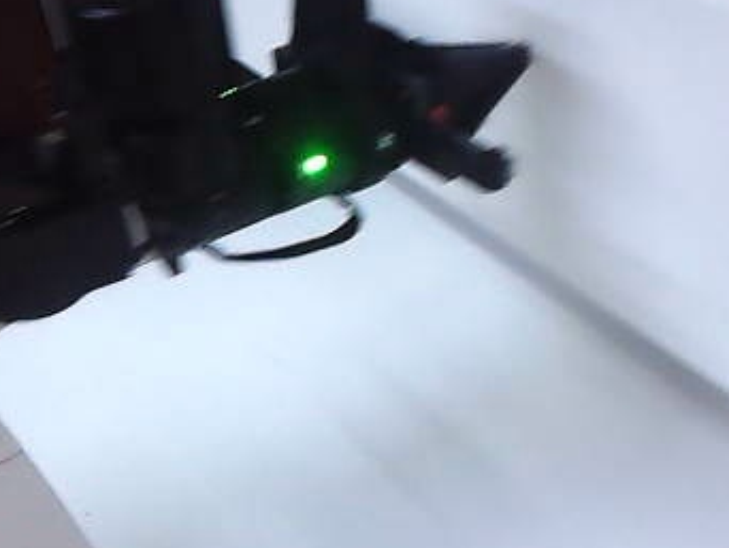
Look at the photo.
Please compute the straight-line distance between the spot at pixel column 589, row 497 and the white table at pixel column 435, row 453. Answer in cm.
Somewhere around 9.2 centimetres.

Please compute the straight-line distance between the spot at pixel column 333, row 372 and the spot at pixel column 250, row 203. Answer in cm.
Somewhere around 28.9 centimetres.

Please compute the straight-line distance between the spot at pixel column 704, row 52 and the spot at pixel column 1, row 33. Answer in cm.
Somewhere around 225.3 centimetres.

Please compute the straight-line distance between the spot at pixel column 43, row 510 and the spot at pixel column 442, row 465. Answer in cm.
Somewhere around 119.2 centimetres.

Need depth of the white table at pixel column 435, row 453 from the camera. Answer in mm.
599 millimetres or so.

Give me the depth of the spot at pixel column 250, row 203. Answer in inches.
I'd say 15.2 inches.

